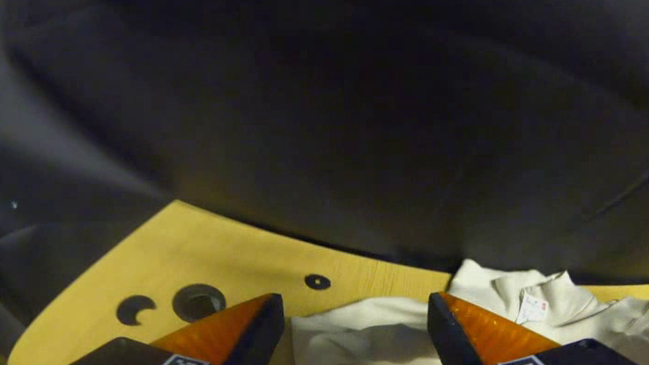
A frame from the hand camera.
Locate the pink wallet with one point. Can't see any pink wallet.
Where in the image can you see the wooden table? x=183, y=255
